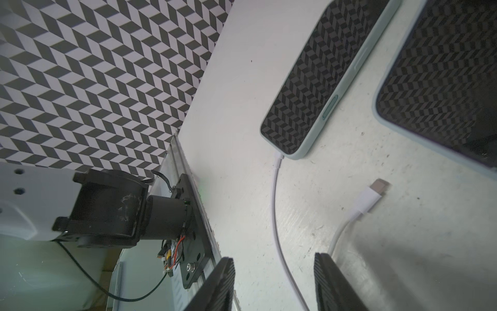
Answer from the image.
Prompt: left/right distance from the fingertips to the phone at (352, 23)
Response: Roughly 74 mm to the right.

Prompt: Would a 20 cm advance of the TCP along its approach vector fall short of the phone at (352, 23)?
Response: no

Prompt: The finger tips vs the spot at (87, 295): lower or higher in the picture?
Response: The finger tips are higher in the picture.

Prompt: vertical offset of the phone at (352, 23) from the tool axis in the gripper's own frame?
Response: The gripper should go 118 mm up.

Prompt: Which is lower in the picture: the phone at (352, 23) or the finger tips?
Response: In the picture, the finger tips appear lower than the phone at (352, 23).

